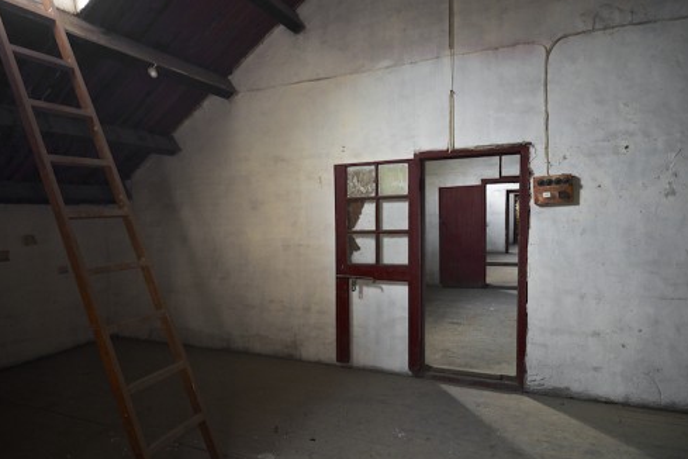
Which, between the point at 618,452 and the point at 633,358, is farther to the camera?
the point at 633,358

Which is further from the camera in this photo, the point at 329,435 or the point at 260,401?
the point at 260,401

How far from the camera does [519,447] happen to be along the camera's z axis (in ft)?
9.77

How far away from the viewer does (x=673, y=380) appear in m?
3.55

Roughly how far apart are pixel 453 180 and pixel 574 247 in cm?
548

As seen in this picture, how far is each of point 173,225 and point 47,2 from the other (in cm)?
289

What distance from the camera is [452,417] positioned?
340 centimetres

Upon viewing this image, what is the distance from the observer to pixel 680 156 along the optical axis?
352 cm

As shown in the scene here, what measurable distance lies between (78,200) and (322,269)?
3.17 m

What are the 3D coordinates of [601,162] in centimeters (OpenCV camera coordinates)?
(201, -51, 368)

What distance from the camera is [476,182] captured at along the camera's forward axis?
29.3 ft

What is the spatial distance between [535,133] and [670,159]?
3.09 feet

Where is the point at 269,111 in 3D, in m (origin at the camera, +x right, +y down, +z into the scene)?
(-0.81, -1.25, 4.68)

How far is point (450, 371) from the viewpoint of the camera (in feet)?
14.1

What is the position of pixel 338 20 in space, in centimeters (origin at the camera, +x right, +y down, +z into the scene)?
(-8, -203, 440)

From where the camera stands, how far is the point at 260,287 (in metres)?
4.80

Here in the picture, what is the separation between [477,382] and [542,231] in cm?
146

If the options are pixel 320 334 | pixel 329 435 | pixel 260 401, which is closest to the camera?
pixel 329 435

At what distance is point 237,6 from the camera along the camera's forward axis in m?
4.09

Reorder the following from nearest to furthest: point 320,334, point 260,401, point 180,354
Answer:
1. point 180,354
2. point 260,401
3. point 320,334

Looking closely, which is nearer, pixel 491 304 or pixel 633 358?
pixel 633 358

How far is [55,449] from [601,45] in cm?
504

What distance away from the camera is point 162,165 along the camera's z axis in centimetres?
527
